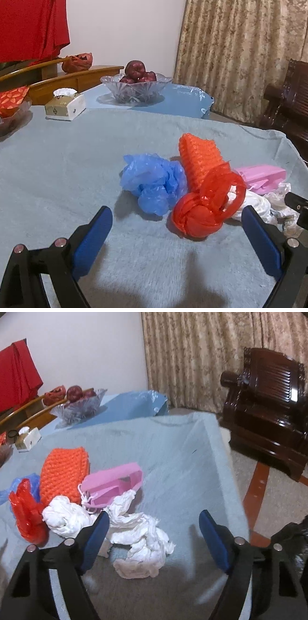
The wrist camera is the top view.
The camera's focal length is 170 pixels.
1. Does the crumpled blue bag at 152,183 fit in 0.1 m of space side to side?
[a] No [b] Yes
[b] Yes
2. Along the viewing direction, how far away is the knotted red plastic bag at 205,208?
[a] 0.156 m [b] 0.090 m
[a] 0.156 m
